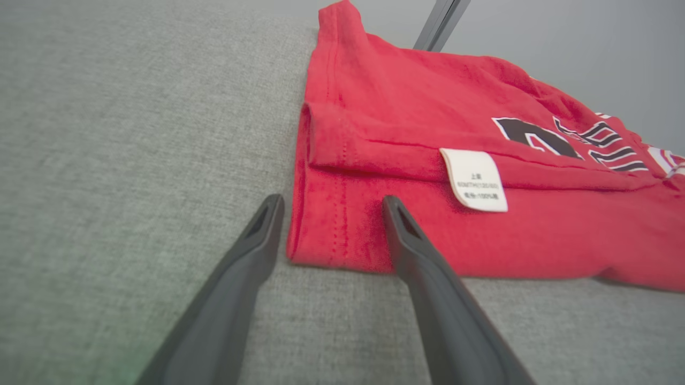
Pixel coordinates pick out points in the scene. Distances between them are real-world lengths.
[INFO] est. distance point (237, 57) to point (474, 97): 18.1 centimetres
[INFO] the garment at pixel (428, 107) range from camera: 17.7 centimetres
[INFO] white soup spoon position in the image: no white soup spoon in this image
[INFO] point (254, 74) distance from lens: 15.4 centimetres
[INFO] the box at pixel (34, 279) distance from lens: box not visible
